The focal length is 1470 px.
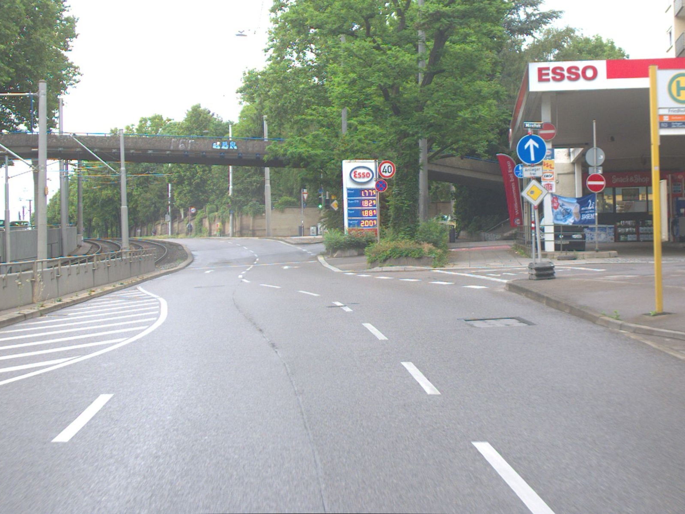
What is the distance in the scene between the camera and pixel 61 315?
26.2m

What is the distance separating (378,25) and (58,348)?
3058cm

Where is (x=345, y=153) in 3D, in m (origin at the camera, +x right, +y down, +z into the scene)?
(0.14, -5.26, 75.57)

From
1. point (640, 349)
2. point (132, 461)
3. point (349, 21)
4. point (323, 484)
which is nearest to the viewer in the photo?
point (323, 484)

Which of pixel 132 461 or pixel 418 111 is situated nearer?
pixel 132 461

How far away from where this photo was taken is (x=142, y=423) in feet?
37.9

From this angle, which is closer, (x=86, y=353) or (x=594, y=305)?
(x=86, y=353)

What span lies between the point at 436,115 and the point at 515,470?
38786 millimetres

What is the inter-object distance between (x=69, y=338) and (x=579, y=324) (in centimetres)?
716

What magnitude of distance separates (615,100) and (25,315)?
32477mm

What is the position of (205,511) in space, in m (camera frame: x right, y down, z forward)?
(-0.76, 1.39, 8.07)

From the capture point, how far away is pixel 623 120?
6006 cm

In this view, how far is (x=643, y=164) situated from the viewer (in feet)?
250

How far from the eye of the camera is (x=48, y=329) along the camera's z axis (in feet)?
74.2

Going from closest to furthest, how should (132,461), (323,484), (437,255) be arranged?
1. (323,484)
2. (132,461)
3. (437,255)

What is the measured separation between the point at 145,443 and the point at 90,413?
1.74m

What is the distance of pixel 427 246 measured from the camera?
45.9 metres

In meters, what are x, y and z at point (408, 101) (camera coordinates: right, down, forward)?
(2.17, -5.09, 48.27)

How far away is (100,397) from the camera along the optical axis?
524 inches

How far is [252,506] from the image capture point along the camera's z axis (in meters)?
8.20

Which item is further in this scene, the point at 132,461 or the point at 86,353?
the point at 86,353

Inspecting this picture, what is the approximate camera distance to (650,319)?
774 inches

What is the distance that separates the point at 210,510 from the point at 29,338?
1292cm
